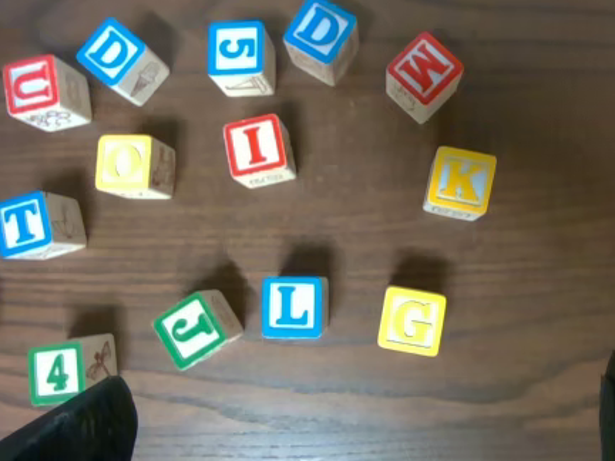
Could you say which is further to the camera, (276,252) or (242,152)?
(276,252)

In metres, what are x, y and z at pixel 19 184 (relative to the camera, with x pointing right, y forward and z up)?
(-0.175, 0.300, 0.028)

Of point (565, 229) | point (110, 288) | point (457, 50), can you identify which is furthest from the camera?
point (110, 288)

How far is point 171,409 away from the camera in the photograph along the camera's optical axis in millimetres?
271

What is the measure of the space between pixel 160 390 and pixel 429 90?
8.81 inches

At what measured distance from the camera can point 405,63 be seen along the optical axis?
0.778 ft

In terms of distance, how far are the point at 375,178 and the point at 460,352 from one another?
0.356 feet

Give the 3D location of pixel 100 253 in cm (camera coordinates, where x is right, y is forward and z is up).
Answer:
(-12.2, 28.7, -1.4)

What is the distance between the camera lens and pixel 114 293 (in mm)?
283

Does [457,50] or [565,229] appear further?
[457,50]

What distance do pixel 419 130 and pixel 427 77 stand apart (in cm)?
3.6

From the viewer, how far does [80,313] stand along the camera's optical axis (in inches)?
11.25

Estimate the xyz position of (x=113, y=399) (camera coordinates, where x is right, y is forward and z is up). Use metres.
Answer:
(-0.037, 0.093, -0.033)

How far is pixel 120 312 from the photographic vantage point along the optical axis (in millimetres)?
282

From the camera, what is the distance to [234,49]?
253 mm

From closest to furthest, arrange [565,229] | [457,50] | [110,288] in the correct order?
[565,229] < [457,50] < [110,288]

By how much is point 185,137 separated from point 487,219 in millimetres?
184

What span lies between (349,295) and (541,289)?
4.20 inches

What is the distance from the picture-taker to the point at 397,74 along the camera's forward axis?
23.7 centimetres

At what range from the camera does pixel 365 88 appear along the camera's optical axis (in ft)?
0.89

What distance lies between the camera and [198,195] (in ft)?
0.92

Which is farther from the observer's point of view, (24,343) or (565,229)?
(24,343)

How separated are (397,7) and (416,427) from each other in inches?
9.56
